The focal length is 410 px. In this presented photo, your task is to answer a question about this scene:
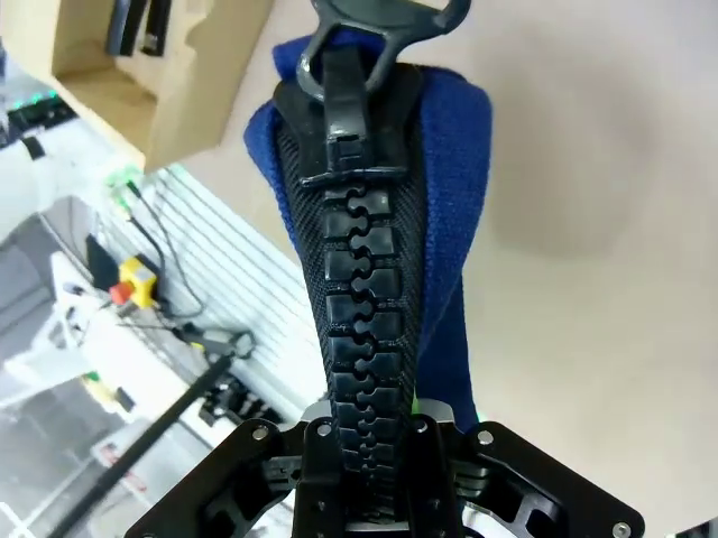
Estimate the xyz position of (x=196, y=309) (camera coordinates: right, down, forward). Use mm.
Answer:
(-308, 62, 737)

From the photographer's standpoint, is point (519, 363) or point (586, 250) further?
point (519, 363)

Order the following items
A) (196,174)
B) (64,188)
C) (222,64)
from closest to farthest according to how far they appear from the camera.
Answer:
(222,64), (196,174), (64,188)

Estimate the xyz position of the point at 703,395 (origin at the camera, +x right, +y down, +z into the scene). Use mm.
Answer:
(289, 99, 243)

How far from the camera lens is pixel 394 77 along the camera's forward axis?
3.32 inches

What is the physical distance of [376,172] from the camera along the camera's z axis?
0.242 ft

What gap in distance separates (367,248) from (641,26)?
0.23 metres

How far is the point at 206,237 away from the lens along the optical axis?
622 millimetres

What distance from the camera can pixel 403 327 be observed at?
0.253 feet

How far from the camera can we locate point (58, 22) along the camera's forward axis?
24.6 centimetres

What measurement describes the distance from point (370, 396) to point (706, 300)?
0.28m

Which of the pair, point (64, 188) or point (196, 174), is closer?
point (196, 174)

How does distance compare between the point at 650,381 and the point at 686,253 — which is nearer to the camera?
the point at 686,253

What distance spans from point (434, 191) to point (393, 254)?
0.062ft

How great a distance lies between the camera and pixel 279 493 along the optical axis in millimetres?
102

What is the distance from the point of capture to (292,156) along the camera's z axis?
0.09 meters

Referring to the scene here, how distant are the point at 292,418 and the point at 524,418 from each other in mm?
546

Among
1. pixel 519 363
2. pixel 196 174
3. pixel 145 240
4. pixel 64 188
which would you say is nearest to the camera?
pixel 519 363

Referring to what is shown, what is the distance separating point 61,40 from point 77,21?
24mm

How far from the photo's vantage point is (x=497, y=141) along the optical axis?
0.24 metres

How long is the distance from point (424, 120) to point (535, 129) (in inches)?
7.03

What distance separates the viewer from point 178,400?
501 millimetres

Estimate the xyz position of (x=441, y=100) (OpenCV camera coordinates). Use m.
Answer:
(0.019, -0.041, 0.087)
